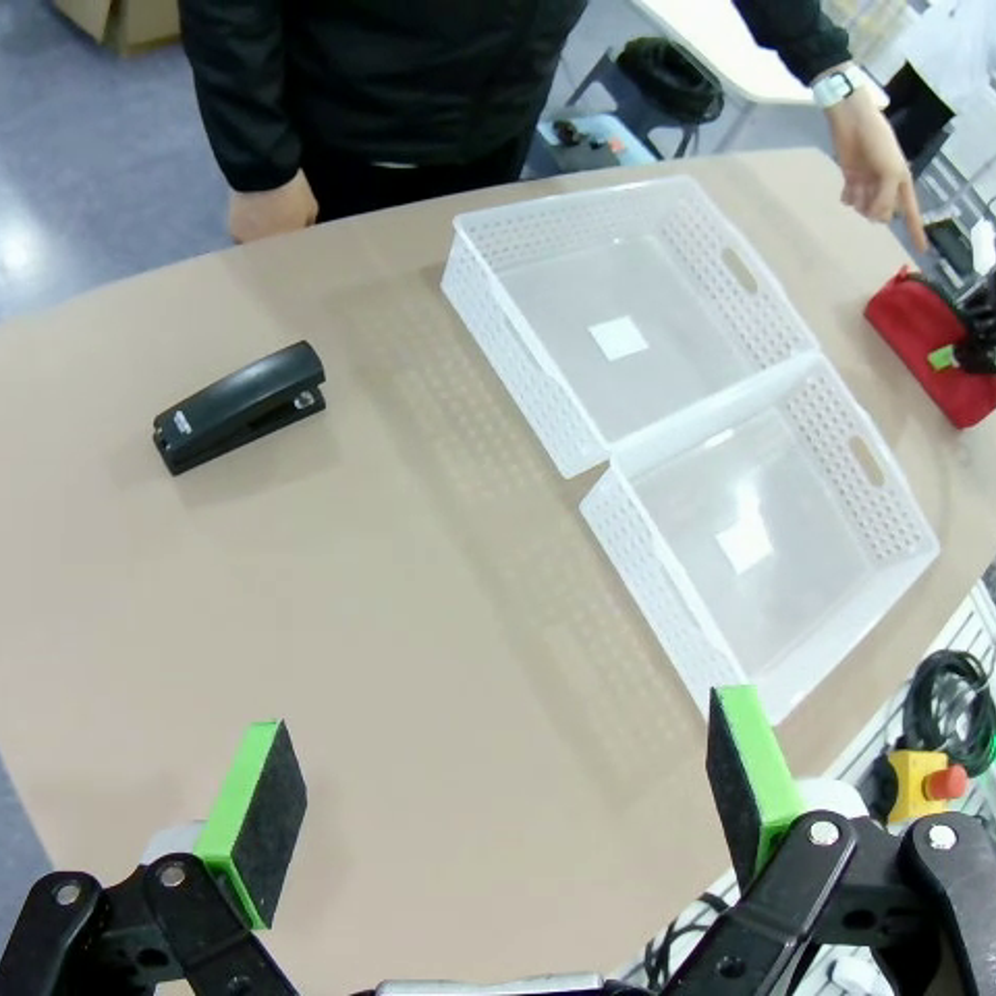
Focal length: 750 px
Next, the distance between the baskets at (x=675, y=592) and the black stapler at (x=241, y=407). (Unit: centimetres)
Just about 30.8 centimetres.

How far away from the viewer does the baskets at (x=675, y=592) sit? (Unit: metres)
Approximately 0.486 metres.

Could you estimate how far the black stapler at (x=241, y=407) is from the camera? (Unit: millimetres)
That's 460 millimetres.

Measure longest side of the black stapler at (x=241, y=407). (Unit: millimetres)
117 millimetres or so.

